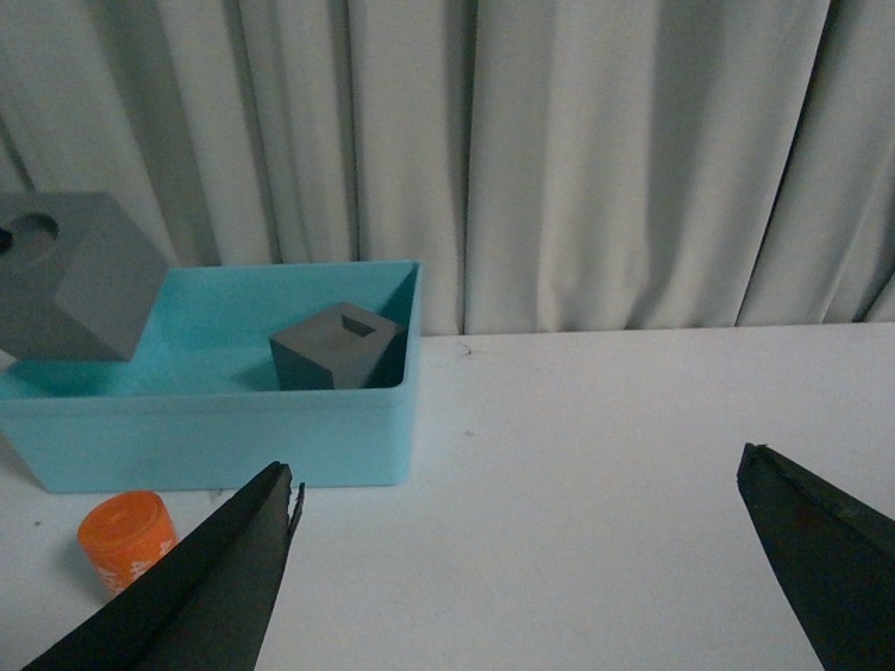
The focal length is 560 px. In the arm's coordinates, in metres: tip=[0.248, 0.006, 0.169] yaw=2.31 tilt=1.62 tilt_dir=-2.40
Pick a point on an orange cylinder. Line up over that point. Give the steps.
Orange cylinder: pixel (126, 534)
Going straight down, the gripper lands: below the image
Gap right in the image ≈ -0.197 m
Gap up in the image ≈ 0.149 m
Image right, in the arm's axes = (cos(yaw), sin(yaw)) = (cos(2.31), sin(2.31)) = (-0.674, 0.739)
Image up, in the arm's axes = (-sin(yaw), cos(yaw)) = (-0.739, -0.674)
Move = gap right × image right + gap up × image up = -0.197 × (-0.674, 0.739) + 0.149 × (-0.739, -0.674) = (0.023, -0.246) m
New position = tip + move = (0.248, 0.006) + (0.023, -0.246) = (0.271, -0.240) m
Length of the move = √(0.023² + (-0.246)²) = 0.247 m
Lined up before moving (within 0.02 m)? 0.247 ≥ 0.02, so no
